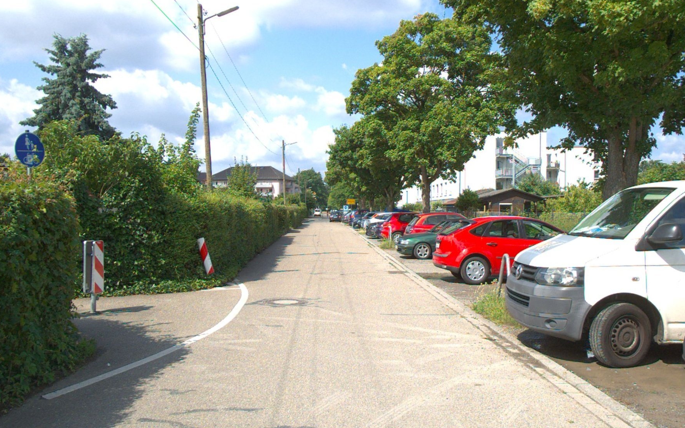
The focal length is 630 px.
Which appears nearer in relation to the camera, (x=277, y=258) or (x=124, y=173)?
(x=124, y=173)

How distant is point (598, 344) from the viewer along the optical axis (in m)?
6.42

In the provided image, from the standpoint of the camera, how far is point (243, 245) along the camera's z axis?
1867cm

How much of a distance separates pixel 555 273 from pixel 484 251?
7.42m

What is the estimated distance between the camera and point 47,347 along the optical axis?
544cm

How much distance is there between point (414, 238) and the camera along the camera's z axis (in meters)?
21.3

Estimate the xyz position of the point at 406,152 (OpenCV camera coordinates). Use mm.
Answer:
(2465, -2268, 24267)

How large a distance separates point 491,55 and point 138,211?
22.5 ft

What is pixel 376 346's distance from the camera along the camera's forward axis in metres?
7.33

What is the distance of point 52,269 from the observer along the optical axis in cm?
567

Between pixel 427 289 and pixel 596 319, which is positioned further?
pixel 427 289

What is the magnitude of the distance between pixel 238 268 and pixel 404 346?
29.4 feet

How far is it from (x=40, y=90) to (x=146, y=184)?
1399 inches

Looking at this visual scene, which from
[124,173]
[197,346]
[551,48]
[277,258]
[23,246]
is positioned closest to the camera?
[23,246]

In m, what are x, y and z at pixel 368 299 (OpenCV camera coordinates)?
(0.45, 1.46, 11.15)

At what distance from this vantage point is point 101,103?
44308 millimetres

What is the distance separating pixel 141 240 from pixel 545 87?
7.61 metres

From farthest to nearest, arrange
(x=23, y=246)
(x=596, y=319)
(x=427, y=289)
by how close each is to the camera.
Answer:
(x=427, y=289), (x=596, y=319), (x=23, y=246)

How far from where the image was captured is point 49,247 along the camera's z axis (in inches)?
218

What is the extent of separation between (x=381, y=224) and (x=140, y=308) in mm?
23339

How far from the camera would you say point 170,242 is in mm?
12348

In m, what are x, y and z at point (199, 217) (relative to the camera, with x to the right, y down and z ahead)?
(-3.00, 0.07, 13.10)
